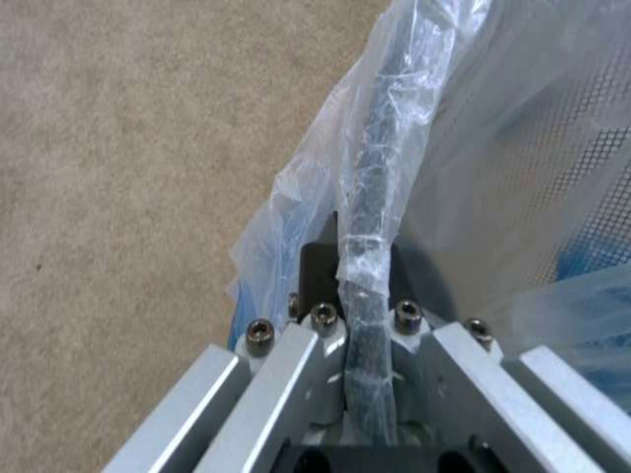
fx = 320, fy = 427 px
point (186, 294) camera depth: 0.436 metres
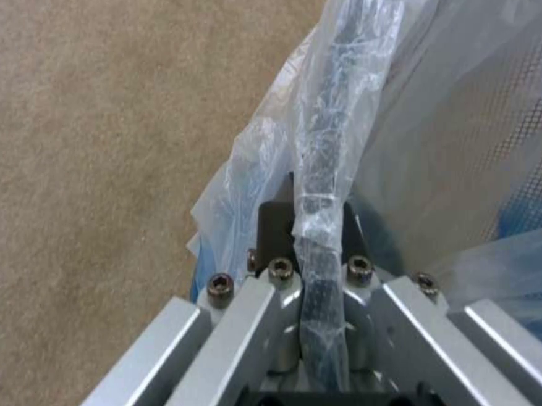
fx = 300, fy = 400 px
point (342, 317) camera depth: 0.097 metres
